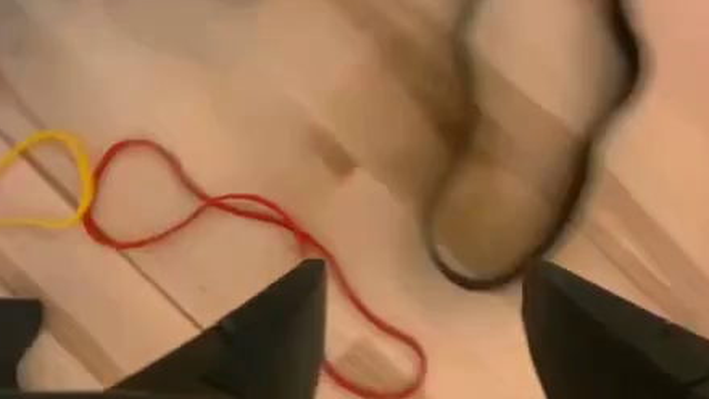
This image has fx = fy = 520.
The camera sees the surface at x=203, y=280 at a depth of 19.8 centimetres.
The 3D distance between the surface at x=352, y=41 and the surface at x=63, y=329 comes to 15.5 centimetres.
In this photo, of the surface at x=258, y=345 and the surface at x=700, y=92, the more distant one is the surface at x=700, y=92.
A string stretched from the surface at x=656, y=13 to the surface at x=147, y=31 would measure 17.7 centimetres.
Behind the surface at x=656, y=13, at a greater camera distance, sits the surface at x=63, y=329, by 3.8 centimetres.
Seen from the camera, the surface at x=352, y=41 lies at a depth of 18.3 centimetres.
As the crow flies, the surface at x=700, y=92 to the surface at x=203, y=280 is 18.6 centimetres.
